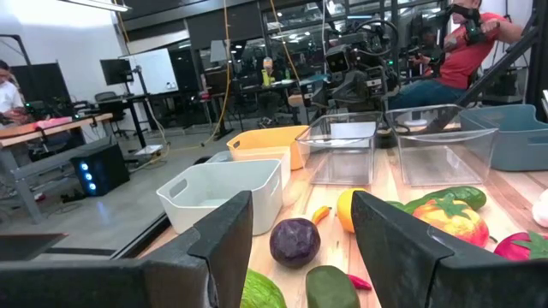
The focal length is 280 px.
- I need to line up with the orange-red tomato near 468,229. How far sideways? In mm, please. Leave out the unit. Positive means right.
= +195
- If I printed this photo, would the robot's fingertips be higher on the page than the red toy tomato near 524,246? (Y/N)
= Y
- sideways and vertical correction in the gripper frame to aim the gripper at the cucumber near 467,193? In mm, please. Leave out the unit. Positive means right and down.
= +263, +129
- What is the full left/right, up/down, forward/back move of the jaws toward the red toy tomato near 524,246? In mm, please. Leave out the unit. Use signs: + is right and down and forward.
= +210, +103, +106
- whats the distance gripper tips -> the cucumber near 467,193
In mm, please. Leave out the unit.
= 390
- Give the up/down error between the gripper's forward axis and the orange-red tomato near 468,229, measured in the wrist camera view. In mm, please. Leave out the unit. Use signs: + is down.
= +118
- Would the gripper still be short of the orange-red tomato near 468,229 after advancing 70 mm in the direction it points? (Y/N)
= Y
